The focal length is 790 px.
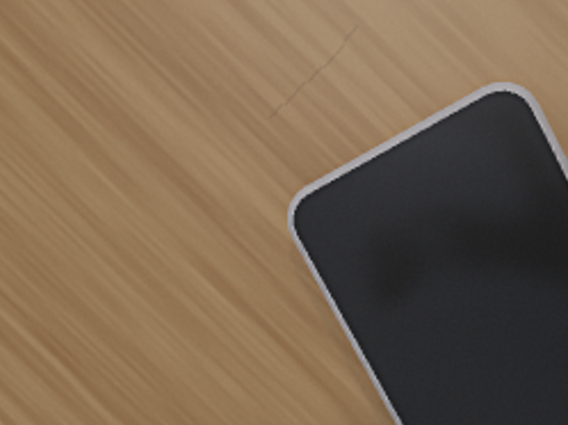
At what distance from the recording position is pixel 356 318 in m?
0.207

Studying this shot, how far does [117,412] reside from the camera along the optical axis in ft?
0.775

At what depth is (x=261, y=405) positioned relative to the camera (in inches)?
8.87

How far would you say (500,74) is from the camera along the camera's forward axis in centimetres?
19.8

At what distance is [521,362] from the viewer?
199mm

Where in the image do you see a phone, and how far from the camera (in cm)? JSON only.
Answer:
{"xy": [523, 369], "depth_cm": 19.9}

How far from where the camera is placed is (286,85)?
0.692ft
